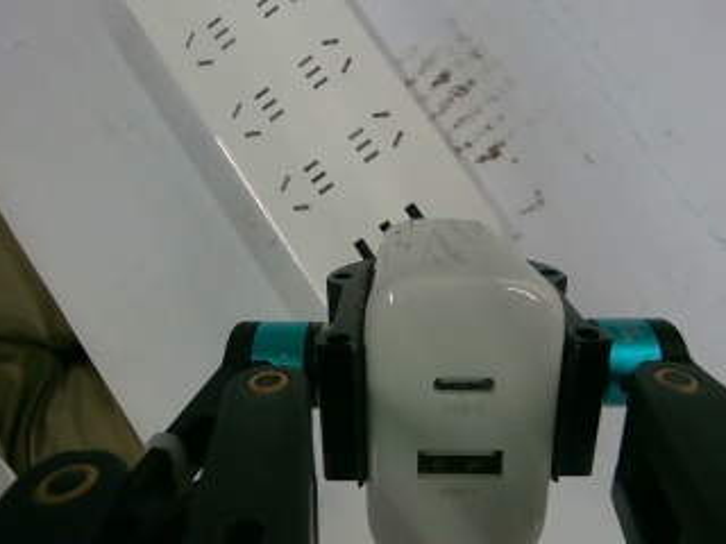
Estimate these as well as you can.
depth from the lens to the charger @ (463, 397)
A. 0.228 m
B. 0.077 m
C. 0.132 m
B
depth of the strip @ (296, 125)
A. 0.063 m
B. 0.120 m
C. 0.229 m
C
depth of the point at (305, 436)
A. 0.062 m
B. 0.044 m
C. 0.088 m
A
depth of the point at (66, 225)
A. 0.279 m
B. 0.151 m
A
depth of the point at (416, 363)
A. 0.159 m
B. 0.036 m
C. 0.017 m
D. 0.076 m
D
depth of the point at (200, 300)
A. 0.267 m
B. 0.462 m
A
